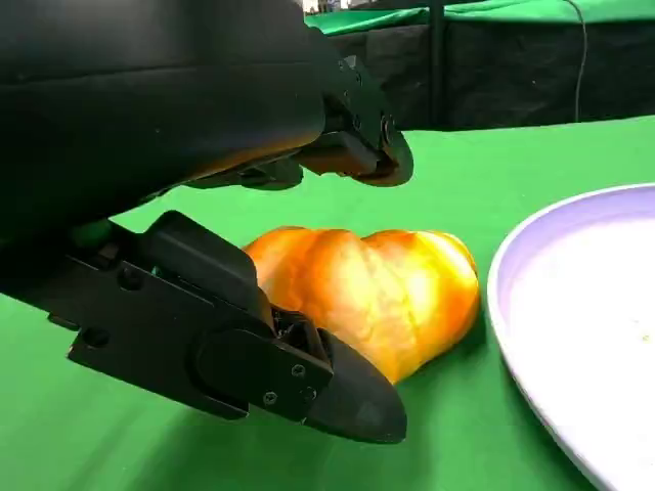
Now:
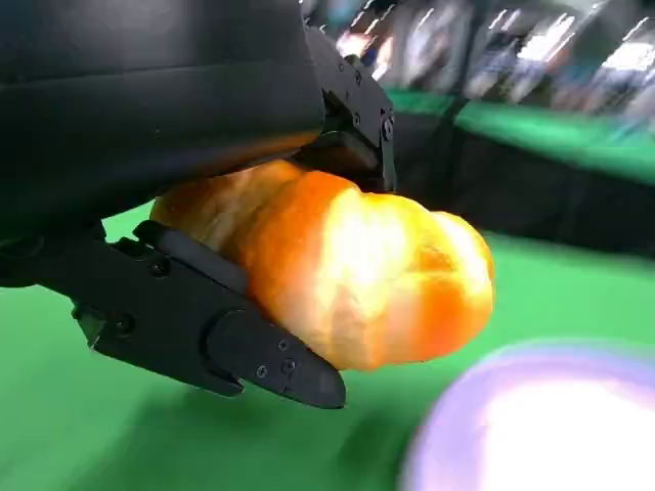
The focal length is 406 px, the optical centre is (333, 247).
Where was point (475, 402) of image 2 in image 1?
[542, 261]
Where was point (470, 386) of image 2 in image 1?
[534, 247]
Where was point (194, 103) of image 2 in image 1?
on the gripper
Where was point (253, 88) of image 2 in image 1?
on the gripper
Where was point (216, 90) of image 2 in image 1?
on the gripper
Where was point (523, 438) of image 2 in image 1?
[595, 280]
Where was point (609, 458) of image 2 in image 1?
out of view
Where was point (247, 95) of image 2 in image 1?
on the gripper
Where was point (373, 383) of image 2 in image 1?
hidden
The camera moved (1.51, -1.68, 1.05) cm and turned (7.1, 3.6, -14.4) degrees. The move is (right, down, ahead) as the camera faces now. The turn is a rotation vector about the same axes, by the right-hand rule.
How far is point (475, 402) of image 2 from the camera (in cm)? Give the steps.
In image 1: (542, 261)
Lens distortion: small
Without the rotation = (542, 261) rotated by (-7.1, -3.6, 14.4) degrees = (499, 358)
Parallax in y = 358 - 402 = -44 px
Pixels from centre = 358 - 247 = 111 px
Depth = (focal length * move down - pixels from centre * move ahead) / parallax = (406 * (-1.68) - 111 * 1.05) / (-44) = (-682.08 - 116.55) / (-44) = -798.63 / (-44) = 18.2 cm
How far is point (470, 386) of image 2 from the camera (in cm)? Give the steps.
In image 1: (534, 247)
Lens distortion: small
Without the rotation = (534, 247) rotated by (-7.1, -3.6, 14.4) degrees = (494, 343)
Parallax in y = 343 - 386 = -43 px
Pixels from centre = 343 - 247 = 96 px
Depth = (focal length * move down - pixels from centre * move ahead) / parallax = (406 * (-1.68) - 96 * 1.05) / (-43) = (-682.08 - 100.8) / (-43) = -782.88 / (-43) = 18.2 cm
